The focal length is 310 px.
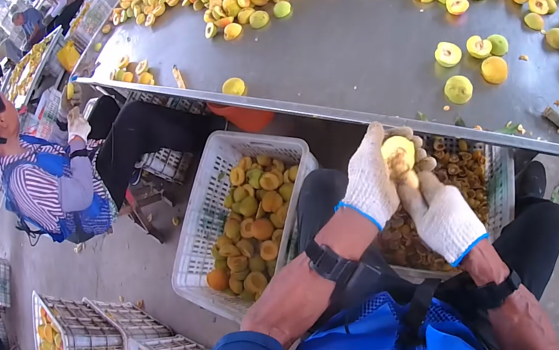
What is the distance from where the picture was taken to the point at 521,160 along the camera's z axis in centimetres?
57.4

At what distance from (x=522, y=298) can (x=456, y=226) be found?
0.14 m

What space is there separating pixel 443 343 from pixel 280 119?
1028mm

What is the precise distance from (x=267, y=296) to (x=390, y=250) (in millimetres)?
562

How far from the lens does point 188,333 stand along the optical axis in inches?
45.92

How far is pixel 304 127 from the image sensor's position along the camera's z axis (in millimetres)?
1164

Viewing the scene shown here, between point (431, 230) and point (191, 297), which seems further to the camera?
point (191, 297)

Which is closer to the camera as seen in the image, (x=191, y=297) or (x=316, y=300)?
(x=316, y=300)

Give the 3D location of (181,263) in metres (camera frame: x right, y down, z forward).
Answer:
(-0.328, 0.284, 0.933)

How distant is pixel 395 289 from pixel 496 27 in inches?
26.38

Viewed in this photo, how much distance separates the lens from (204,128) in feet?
4.59

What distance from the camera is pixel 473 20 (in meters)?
0.60

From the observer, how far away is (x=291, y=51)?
803 mm

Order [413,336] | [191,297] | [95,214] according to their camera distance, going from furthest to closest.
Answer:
[95,214], [191,297], [413,336]

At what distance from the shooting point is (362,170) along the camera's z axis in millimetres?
383

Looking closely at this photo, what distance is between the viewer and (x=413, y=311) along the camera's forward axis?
40.3 centimetres

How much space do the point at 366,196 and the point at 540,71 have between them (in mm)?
561

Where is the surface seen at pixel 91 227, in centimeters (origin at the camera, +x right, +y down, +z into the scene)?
(-74.1, 21.6, 101.3)

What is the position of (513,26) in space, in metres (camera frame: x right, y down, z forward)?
(0.576, -0.377, 0.541)

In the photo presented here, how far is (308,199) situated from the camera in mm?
588

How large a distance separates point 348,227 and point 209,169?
2.280ft

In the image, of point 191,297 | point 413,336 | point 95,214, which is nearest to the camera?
point 413,336

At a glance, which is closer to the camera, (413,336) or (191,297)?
(413,336)
